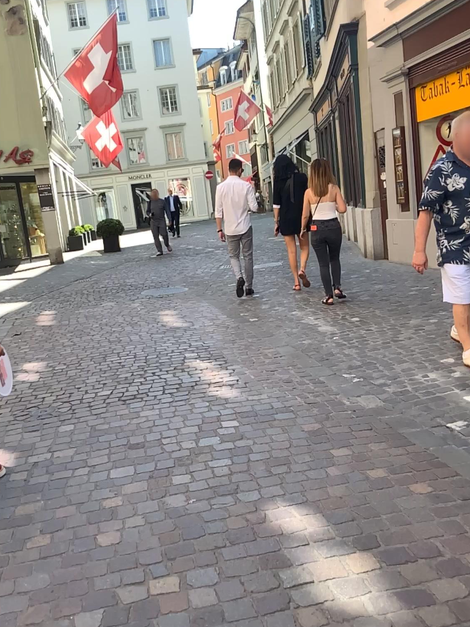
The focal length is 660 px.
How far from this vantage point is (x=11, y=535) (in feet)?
9.01

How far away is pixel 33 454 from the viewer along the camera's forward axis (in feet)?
12.0

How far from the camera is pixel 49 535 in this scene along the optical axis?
2710 millimetres

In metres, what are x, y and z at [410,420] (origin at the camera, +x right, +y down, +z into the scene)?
(0.97, 0.59, 3.68)

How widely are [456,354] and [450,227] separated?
1.04 metres

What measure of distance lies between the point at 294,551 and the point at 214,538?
1.08ft

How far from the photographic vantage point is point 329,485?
2934 mm

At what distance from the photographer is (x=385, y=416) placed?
148 inches

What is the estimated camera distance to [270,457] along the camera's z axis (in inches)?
130

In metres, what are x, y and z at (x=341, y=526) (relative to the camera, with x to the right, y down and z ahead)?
(0.41, 0.82, 2.57)

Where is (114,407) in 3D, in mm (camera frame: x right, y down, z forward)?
(-788, 616, 4325)

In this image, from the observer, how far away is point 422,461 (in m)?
3.12

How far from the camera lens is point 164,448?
3.53m

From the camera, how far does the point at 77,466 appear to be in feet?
11.2
